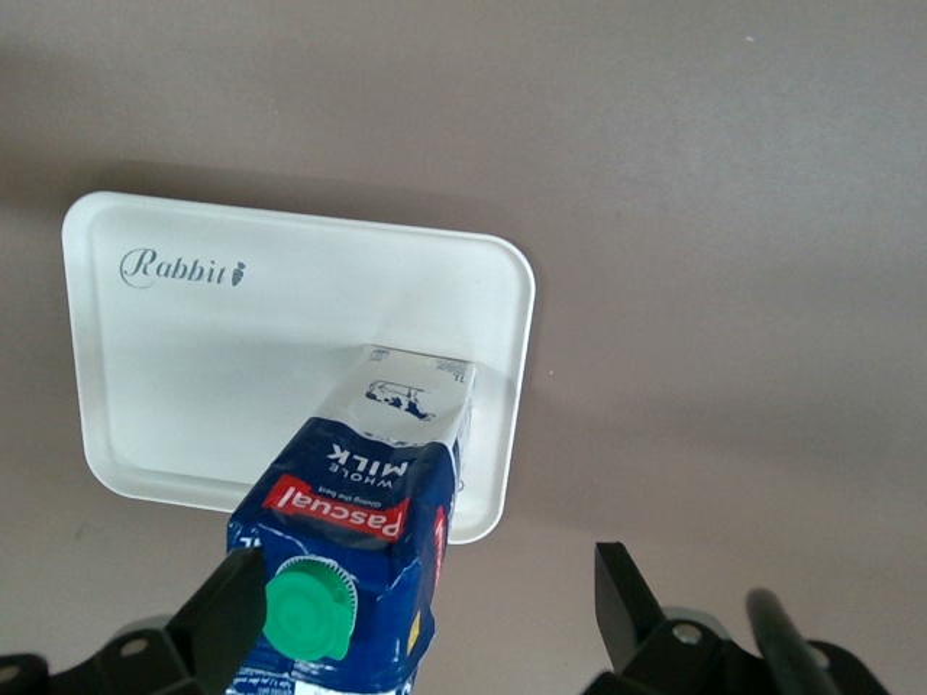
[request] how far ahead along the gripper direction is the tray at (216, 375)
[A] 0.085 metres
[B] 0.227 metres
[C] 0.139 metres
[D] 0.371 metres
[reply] B
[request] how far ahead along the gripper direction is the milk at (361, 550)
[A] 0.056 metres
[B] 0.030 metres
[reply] B
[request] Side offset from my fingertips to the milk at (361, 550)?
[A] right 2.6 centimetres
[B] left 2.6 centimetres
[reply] B
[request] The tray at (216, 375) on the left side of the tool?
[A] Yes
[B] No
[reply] A
